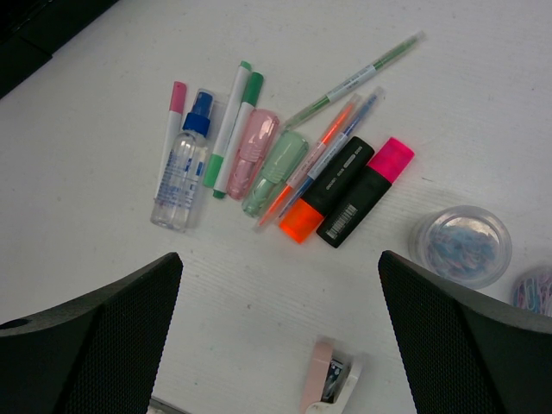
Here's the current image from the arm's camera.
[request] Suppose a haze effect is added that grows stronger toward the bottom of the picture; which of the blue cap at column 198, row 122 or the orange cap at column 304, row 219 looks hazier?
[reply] The orange cap.
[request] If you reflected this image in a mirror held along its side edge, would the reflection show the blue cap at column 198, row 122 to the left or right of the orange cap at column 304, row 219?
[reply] Right.
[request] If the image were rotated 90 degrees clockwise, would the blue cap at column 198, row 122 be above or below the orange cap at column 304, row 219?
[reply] Above.
